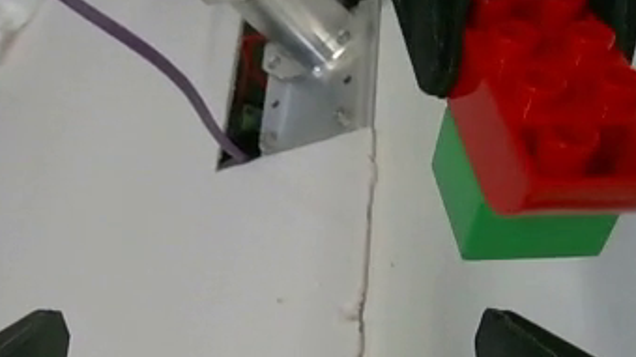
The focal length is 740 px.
Please estimate how far the green brick near [485, 234] lies ahead of the gripper tips along its pointing axis. Use cm.
~1.4 centimetres

What lateral offset do the fingertips have to make up to be aligned with the green brick near [485, 234]? Use cm.
right 4.3 centimetres

